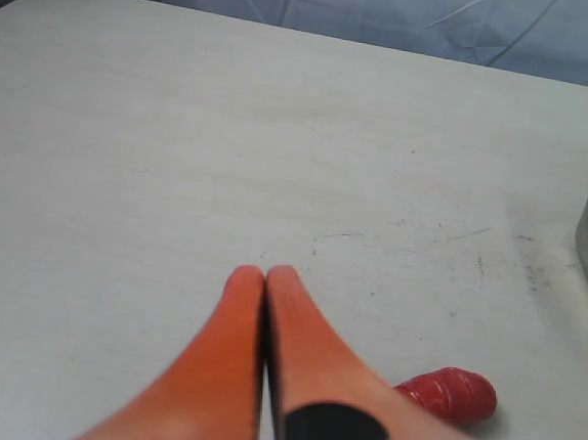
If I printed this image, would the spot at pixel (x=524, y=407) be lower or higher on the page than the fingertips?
The spot at pixel (x=524, y=407) is lower in the image.
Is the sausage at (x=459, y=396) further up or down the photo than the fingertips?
In the photo, the sausage at (x=459, y=396) appears further down.
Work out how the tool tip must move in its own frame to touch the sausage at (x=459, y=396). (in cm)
Go 9.7 cm right, 12.0 cm down and 9.5 cm forward.
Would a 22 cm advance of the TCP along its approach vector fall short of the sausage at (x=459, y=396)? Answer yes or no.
no
